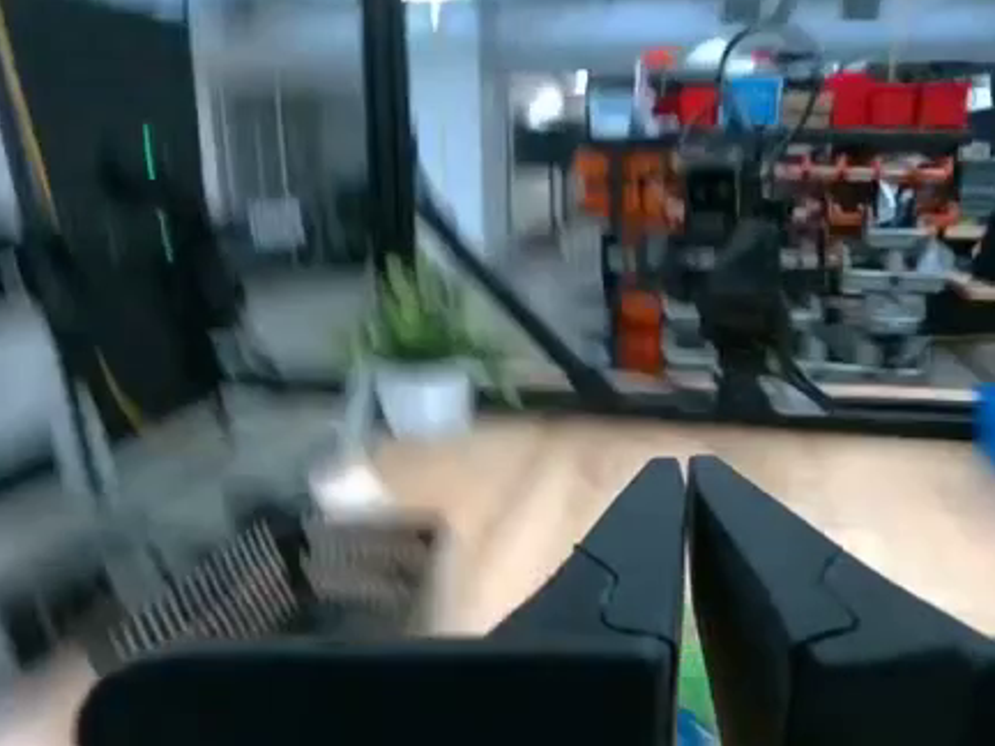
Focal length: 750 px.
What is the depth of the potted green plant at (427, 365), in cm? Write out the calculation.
Physical size ≈ 16.2 cm
Edge pixels: (377, 289), (469, 427)
Size in pixels = √((469 − 377)² + (427 − 289)²) = 166 px
Distance from the camera = focal length × physical size ÷ size in pixels = 750 × 16.2 ÷ 166 = 73.2 cm
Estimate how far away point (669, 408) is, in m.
0.763
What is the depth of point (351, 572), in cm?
45.0
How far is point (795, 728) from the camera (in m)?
0.061
